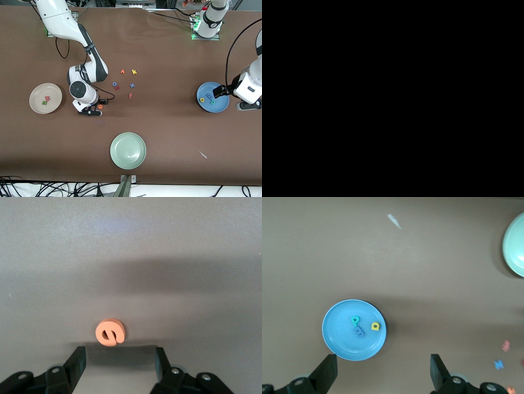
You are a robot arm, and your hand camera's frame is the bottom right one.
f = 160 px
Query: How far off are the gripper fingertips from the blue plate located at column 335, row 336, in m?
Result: 0.392
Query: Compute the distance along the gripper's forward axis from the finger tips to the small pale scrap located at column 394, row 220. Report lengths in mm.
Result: 329
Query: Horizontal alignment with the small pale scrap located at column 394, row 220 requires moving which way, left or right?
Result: right
